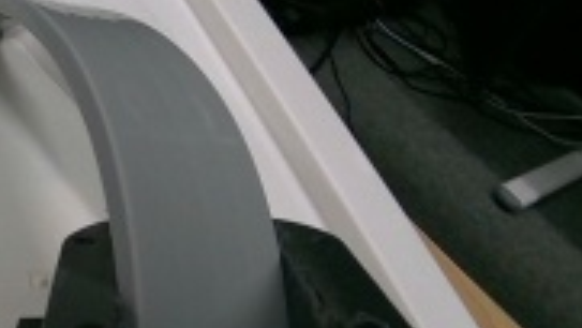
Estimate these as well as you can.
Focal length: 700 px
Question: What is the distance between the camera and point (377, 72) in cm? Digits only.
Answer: 188

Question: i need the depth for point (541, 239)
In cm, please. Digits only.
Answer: 166

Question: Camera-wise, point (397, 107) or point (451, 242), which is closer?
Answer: point (451, 242)

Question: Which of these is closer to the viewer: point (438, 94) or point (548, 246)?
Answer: point (548, 246)

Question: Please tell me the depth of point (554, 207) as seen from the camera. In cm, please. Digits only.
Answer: 176

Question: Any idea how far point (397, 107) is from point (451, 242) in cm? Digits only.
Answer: 41

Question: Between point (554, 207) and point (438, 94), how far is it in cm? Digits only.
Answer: 39

